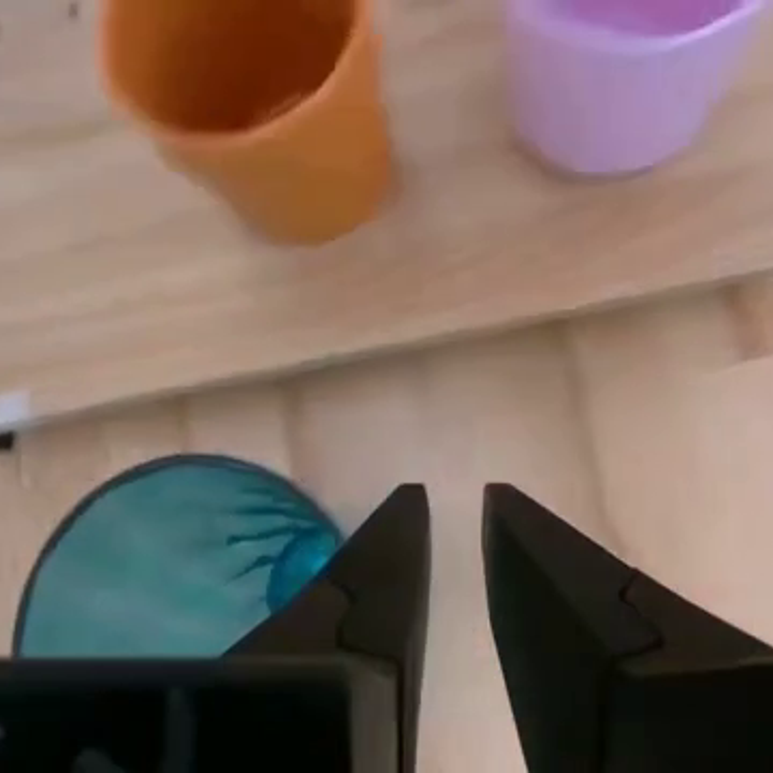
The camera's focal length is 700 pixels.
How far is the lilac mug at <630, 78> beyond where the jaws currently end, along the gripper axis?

141 millimetres.

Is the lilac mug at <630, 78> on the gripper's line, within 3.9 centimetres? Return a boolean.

False

